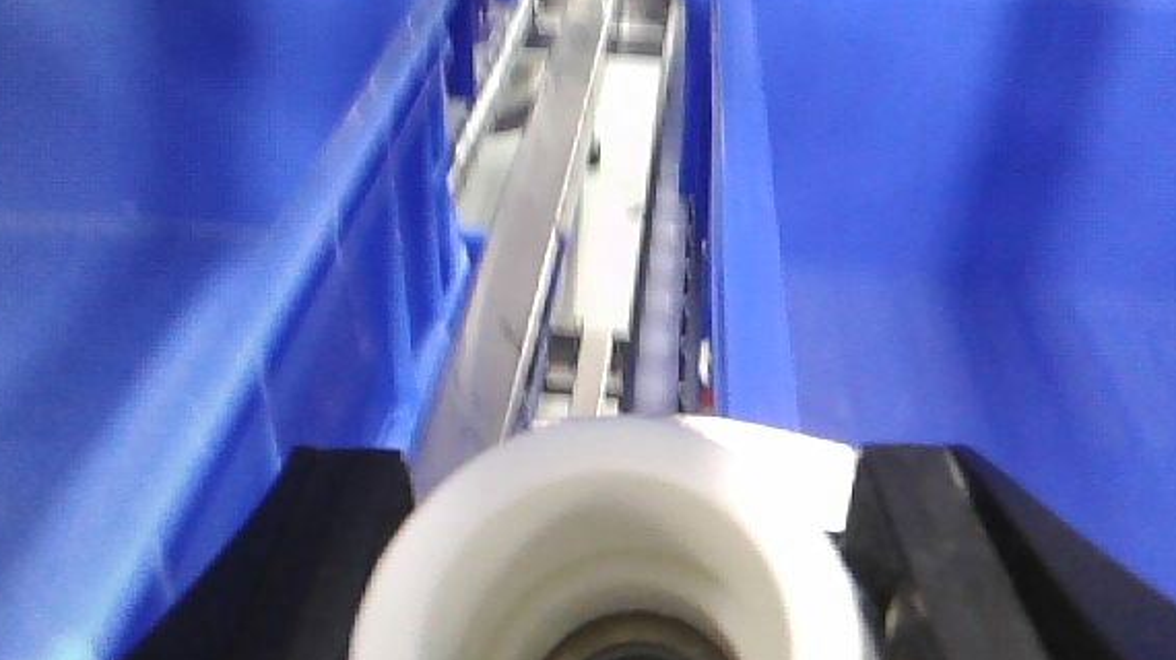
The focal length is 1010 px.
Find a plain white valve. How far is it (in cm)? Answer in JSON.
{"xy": [619, 595], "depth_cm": 10.3}
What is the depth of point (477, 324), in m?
0.512
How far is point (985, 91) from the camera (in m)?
0.477
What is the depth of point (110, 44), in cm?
49.4
